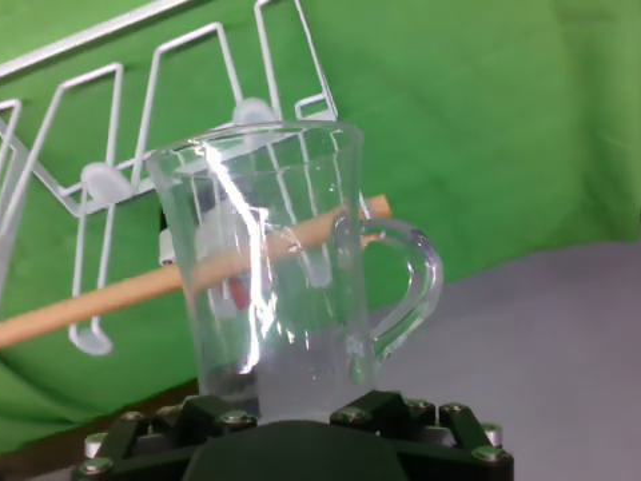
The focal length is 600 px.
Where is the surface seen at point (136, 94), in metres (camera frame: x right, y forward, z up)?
(-0.130, 0.424, 0.104)

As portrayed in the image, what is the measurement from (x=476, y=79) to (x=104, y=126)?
0.283 m

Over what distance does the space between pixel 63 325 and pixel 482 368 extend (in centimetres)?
56.0

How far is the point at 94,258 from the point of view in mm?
530

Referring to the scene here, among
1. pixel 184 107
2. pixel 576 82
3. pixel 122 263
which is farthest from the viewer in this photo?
pixel 122 263

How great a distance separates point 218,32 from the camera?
401 millimetres

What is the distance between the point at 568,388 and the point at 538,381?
0.104ft

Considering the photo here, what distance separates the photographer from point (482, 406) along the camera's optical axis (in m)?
0.724

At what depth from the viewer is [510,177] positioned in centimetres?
55.4

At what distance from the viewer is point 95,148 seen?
449 millimetres

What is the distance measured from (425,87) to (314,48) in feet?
0.321

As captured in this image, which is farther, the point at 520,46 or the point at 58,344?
the point at 58,344

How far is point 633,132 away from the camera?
49.4 centimetres

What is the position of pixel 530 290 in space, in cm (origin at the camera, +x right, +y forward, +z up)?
(26.4, 76.8, -6.3)

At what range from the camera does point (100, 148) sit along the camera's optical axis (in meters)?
0.450

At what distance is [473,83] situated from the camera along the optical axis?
474 millimetres

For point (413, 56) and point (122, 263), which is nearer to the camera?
point (413, 56)

